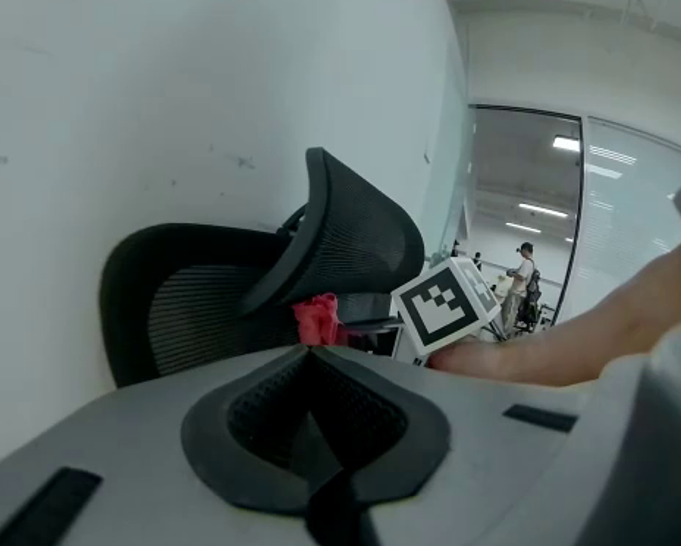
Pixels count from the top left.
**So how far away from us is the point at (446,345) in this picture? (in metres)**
0.189

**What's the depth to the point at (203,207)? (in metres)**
0.222

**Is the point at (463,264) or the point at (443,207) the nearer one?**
point at (463,264)

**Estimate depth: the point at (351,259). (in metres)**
0.295

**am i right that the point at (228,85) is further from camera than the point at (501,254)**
no

